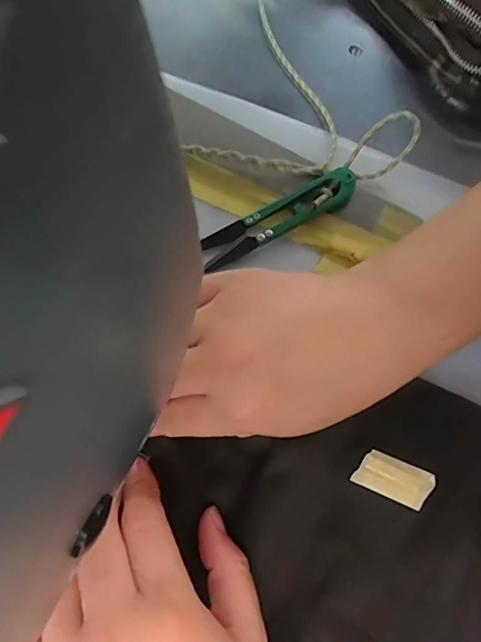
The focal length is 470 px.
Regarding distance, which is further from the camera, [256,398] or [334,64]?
[334,64]

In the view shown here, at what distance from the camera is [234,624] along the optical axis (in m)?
0.19

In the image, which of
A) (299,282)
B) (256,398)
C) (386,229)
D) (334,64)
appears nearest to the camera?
(256,398)

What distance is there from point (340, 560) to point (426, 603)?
1.53 inches

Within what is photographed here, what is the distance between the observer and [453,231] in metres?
0.22

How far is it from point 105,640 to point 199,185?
22.7cm

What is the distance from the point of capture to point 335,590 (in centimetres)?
21.4

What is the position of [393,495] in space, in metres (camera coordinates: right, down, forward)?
(0.072, 0.083, 0.225)

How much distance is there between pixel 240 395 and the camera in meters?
0.18

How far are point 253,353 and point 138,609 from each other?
0.321 feet

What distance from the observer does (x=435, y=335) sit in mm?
205

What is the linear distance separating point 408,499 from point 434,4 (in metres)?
0.30

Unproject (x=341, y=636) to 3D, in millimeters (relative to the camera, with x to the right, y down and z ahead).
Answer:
(44, 138, 208)

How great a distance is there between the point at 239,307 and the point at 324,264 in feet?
0.32

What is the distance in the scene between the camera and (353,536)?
0.22 m

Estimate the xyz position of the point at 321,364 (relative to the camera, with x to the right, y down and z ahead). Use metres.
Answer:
(0.033, 0.018, 0.191)

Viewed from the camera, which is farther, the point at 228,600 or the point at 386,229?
the point at 386,229

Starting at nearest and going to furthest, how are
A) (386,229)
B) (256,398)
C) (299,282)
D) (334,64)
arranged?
1. (256,398)
2. (299,282)
3. (386,229)
4. (334,64)

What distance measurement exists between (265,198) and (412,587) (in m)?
0.21

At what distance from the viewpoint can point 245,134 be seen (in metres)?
0.30

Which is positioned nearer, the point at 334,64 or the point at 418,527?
the point at 418,527

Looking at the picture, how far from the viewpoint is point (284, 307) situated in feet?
0.65

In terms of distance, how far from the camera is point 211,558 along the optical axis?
205 millimetres
